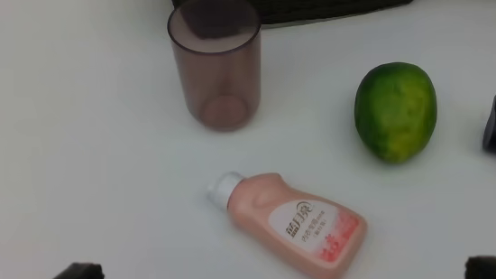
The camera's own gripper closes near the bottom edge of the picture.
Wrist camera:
Operator: How far is the mauve cup displaced sideways from the gripper fingers?
Robot: 4.4 cm left
Operator: Lateral offset, tool tip to the green fruit?
Robot: 9.4 cm right
Operator: In this image, is the pink soap bottle less than 11 cm from the tips of the fingers? Return a boolean.
Robot: False
Operator: camera to the mauve cup distance pls
Robot: Approximately 43.4 cm
Operator: tcp to the green fruit along the approach axis, how far
Robot: Approximately 28.7 cm
